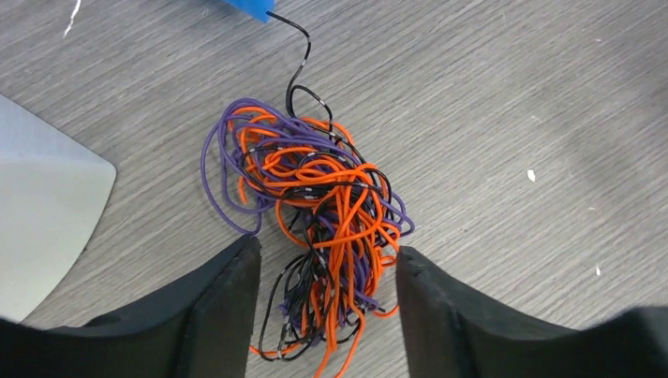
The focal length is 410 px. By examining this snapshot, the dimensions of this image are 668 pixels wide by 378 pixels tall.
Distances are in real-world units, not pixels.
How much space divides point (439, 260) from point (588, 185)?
0.293ft

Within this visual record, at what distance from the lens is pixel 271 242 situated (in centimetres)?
19.7

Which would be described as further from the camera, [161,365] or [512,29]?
[512,29]

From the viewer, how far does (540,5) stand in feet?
0.704

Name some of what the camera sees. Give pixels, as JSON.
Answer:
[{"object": "cables", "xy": [318, 211]}]

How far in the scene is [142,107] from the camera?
7.73 inches

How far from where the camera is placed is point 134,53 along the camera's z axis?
0.198m

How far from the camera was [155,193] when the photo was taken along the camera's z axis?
0.194 meters

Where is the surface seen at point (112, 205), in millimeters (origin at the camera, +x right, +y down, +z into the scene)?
(-106, 8, 193)

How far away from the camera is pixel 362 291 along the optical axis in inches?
6.62

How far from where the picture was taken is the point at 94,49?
7.73 inches

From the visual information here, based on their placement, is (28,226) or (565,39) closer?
(28,226)

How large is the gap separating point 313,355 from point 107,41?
0.598 feet

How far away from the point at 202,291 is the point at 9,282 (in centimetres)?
11.9

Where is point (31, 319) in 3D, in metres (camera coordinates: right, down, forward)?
(-0.142, 0.062, 0.187)

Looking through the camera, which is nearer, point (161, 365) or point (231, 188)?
point (161, 365)

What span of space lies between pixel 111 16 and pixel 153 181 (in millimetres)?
83

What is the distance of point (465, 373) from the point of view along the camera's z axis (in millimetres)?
69
